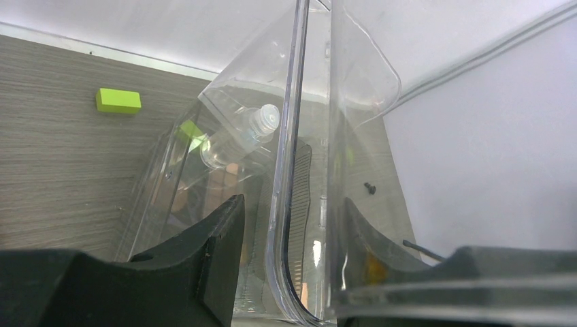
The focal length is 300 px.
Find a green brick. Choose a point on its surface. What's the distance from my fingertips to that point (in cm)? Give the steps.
Where the fingertips would meet: pixel (283, 200), depth ≈ 14.9 cm
Green brick: pixel (117, 101), depth ≈ 39.8 cm
Forward = object depth - fingertip depth = 39.8 - 14.9 = 24.9 cm
Right of the fingertips ≈ -23.1 cm
Down from the fingertips ≈ -10.5 cm
Total distance = √(forward² + right² + down²) = √(24.9² + (-23.1)² + (-10.5)²) = 35.6 cm
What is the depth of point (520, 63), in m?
0.760
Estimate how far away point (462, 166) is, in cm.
85.2
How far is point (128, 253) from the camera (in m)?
0.367
